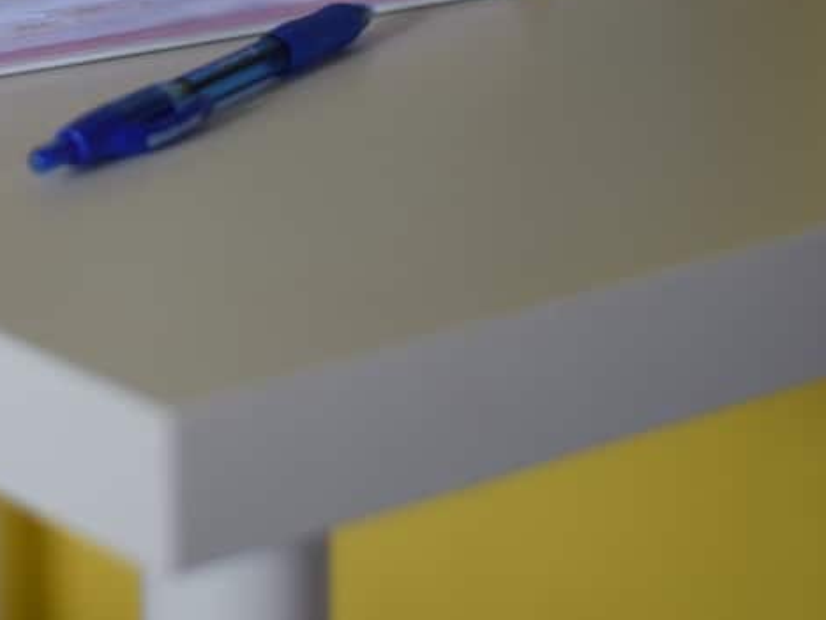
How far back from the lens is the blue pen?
I'd estimate 711 mm.
